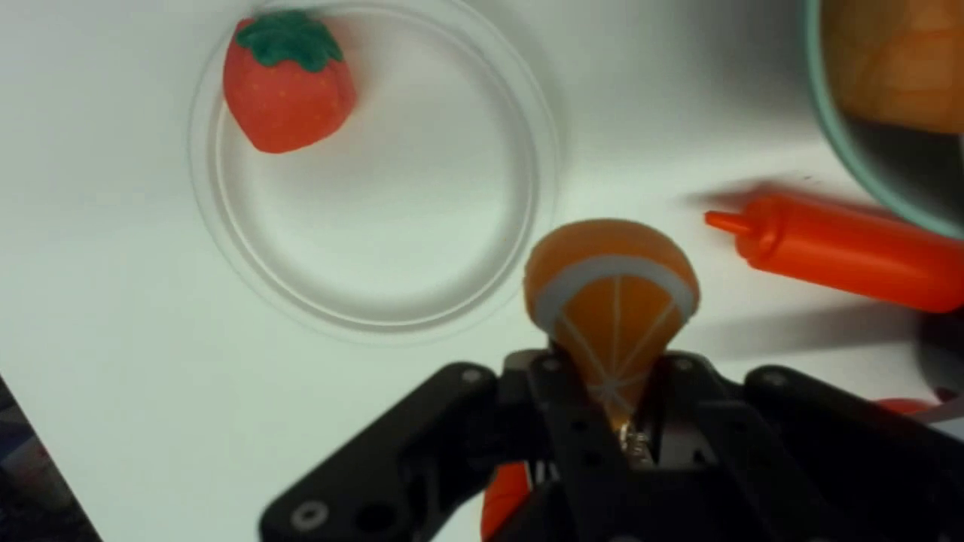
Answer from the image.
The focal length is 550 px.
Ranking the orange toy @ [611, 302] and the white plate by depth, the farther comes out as the white plate.
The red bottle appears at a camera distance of 0.238 m.
